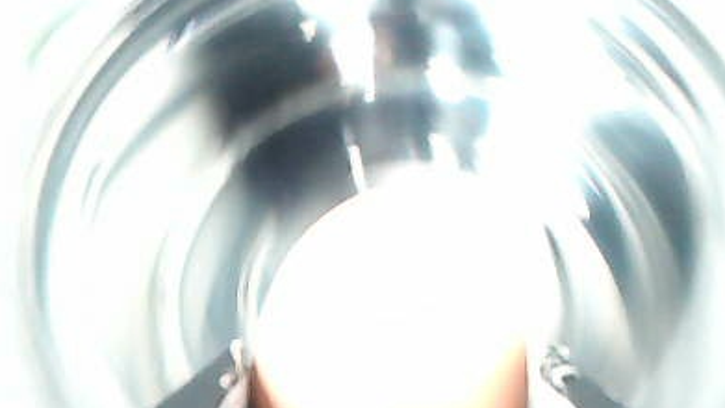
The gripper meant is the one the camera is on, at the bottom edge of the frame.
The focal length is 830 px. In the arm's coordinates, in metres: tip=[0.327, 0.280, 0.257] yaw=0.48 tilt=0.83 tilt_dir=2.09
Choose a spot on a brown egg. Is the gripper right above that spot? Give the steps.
Brown egg: at (386, 345)
Where the gripper would land: (398, 406)
Error right in the image ≈ -0.001 m
Error up in the image ≈ 0.004 m
Image right, in the arm's axes = (cos(yaw), sin(yaw)) = (cos(0.48), sin(0.48)) = (0.887, 0.462)
Image up, in the arm's axes = (-sin(yaw), cos(yaw)) = (-0.462, 0.887)
Move = error right · image right + error up · image up = -0.001 · (0.887, 0.462) + 0.004 · (-0.462, 0.887) = (-0.003, 0.003) m
New position = tip + move = (0.327, 0.280) + (-0.003, 0.003) = (0.324, 0.283) m
Length of the move = √((-0.003)² + 0.003²) = 0.004 m
Lined up (within 0.02 m)? 0.004 < 0.02, so yes
